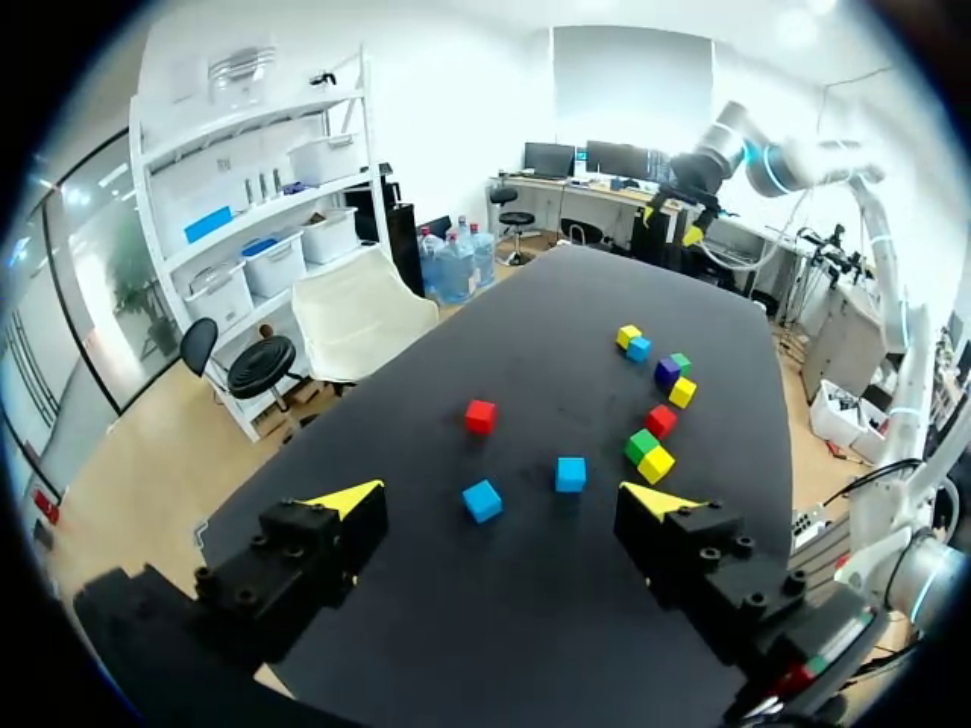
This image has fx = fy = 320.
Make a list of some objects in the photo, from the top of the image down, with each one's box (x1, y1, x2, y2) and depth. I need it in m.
- white storage bin: [288, 133, 367, 185]; 1.052 m
- computer monitor: [523, 143, 575, 179]; 2.739 m
- black stool: [490, 187, 536, 267]; 2.535 m
- white storage bin: [302, 208, 360, 264]; 1.311 m
- large water bottle: [470, 223, 495, 288]; 2.161 m
- white storage bin: [243, 232, 306, 297]; 1.080 m
- white chair: [293, 246, 438, 394]; 1.270 m
- blue cube: [627, 337, 651, 362]; 0.508 m
- yellow cube: [669, 376, 696, 410]; 0.421 m
- red cube: [466, 400, 498, 435]; 0.398 m
- red cube: [645, 405, 677, 440]; 0.381 m
- green cube: [624, 429, 660, 466]; 0.357 m
- yellow cube: [637, 446, 675, 485]; 0.335 m
- blue cube: [555, 458, 587, 493]; 0.333 m
- blue cube: [463, 479, 502, 523]; 0.312 m

